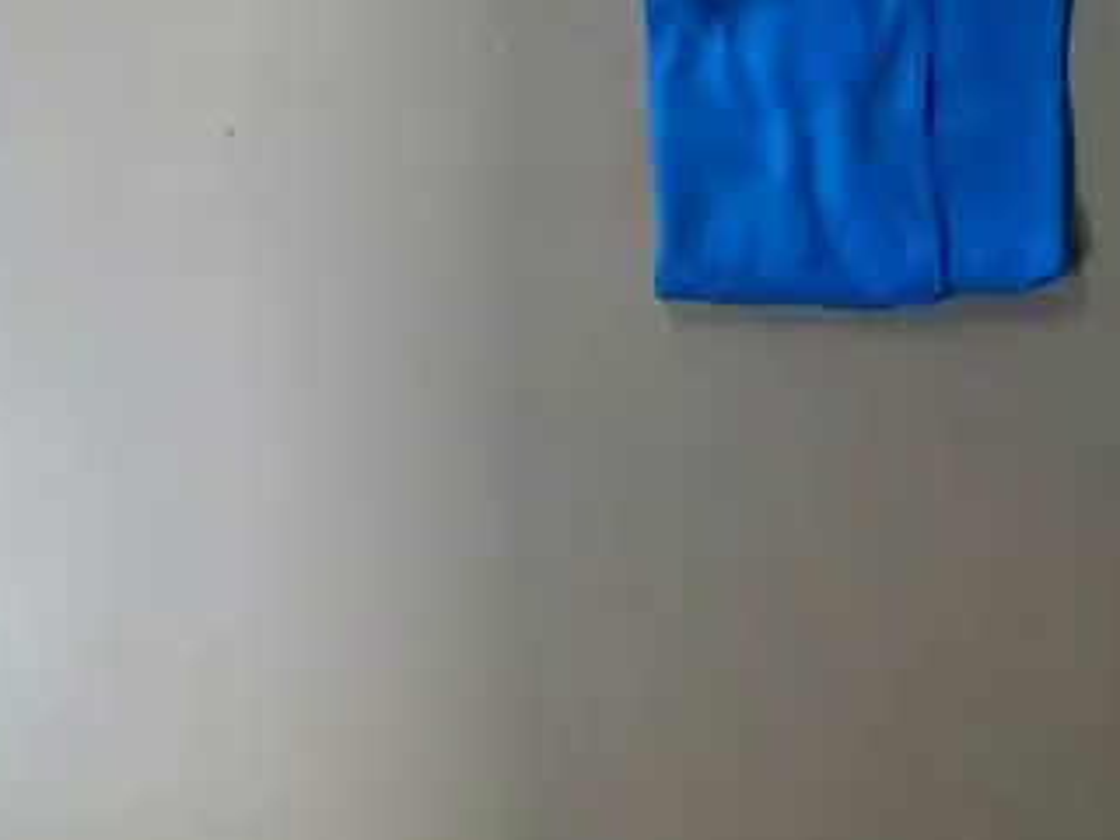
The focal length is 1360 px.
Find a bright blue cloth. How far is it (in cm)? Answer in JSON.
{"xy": [855, 92], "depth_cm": 55.3}
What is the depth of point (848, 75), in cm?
55.1
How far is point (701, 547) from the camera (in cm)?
59.5
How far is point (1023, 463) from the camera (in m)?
0.585
